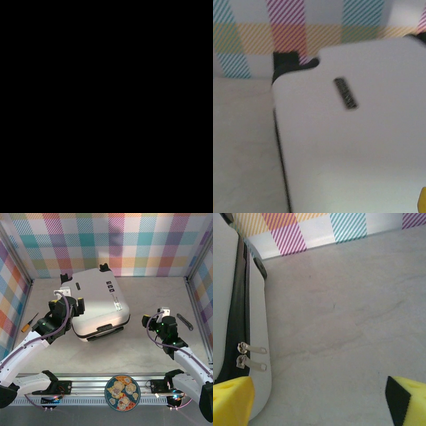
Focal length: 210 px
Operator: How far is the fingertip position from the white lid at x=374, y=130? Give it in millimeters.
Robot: ~147 mm
